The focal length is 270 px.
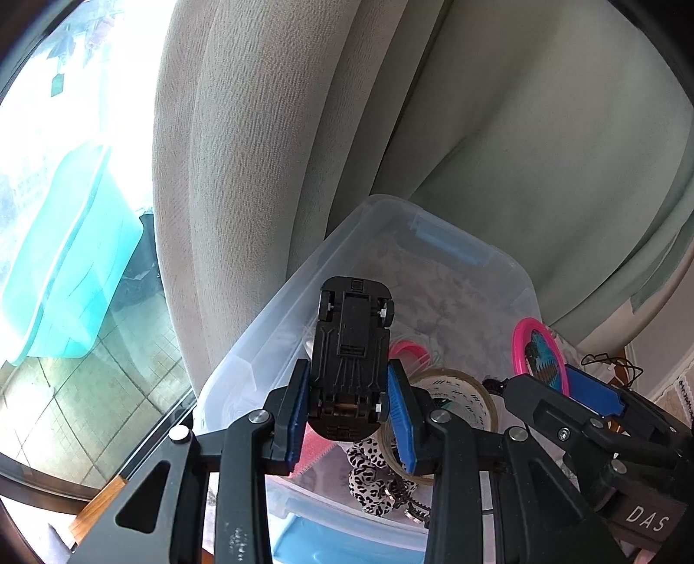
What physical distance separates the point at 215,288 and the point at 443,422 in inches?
6.91

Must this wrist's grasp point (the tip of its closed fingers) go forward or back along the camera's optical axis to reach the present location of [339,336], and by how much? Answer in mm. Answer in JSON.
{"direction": "back", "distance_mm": 22}

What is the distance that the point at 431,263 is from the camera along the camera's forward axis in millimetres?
314

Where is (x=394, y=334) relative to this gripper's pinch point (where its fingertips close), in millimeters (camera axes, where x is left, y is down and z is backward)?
(-69, 17, -234)

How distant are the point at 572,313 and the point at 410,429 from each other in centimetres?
55.7

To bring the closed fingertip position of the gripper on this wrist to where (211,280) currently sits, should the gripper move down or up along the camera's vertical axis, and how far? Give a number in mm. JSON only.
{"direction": "up", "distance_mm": 47}

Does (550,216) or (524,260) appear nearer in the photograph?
(550,216)

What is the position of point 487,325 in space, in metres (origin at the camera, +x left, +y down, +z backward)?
(-0.255, 0.049, -0.428)

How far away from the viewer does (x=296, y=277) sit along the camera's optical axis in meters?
0.171

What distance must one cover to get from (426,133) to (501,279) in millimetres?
246

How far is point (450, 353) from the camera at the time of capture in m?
0.366

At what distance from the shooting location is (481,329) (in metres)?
0.415

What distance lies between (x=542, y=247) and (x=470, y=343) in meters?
0.226

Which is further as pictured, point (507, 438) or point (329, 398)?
point (329, 398)

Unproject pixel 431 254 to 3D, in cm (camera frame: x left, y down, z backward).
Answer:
(-10.4, -5.3, -30.7)

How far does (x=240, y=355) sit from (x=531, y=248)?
0.480 metres

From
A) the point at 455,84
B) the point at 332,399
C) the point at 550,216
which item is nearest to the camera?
the point at 332,399

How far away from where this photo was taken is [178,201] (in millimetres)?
137

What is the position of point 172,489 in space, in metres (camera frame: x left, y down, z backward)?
(0.042, 0.047, -0.042)

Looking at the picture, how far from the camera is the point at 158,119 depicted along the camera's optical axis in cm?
10.0

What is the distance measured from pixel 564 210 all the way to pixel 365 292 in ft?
1.416

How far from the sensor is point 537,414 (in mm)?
80

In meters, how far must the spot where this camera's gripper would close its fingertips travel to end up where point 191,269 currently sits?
0.133

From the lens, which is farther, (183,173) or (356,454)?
(356,454)

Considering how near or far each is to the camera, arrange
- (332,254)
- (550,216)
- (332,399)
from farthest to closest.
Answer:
(550,216)
(332,254)
(332,399)

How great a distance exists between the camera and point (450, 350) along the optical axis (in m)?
0.369

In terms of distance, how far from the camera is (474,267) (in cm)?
29.3
